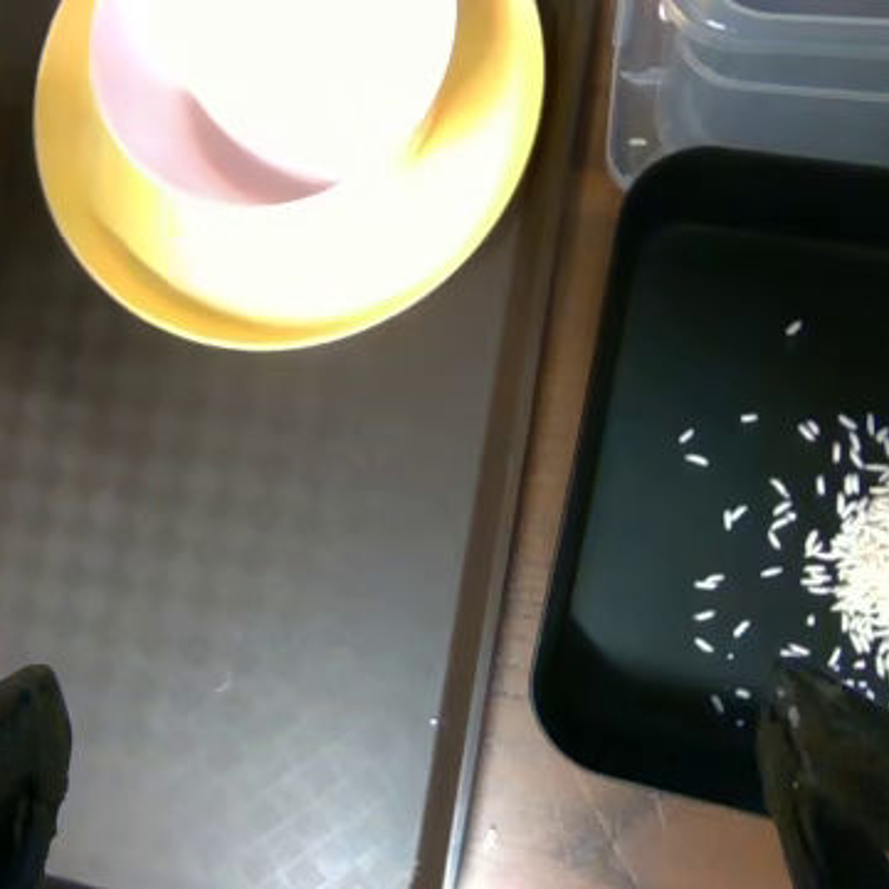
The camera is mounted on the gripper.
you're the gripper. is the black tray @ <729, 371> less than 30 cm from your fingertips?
Yes
